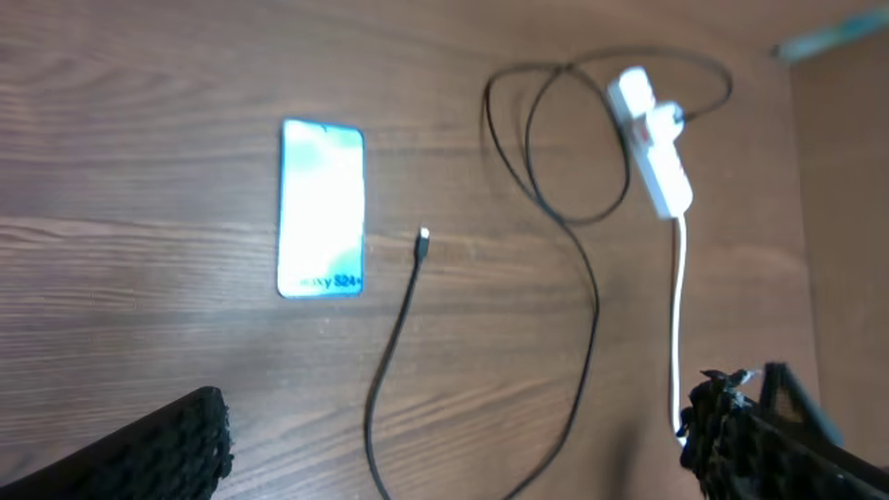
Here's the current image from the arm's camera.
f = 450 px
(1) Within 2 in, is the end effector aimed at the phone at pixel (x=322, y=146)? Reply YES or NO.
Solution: NO.
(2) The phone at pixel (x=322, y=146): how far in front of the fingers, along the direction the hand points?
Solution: 33.9 cm from the fingertips.
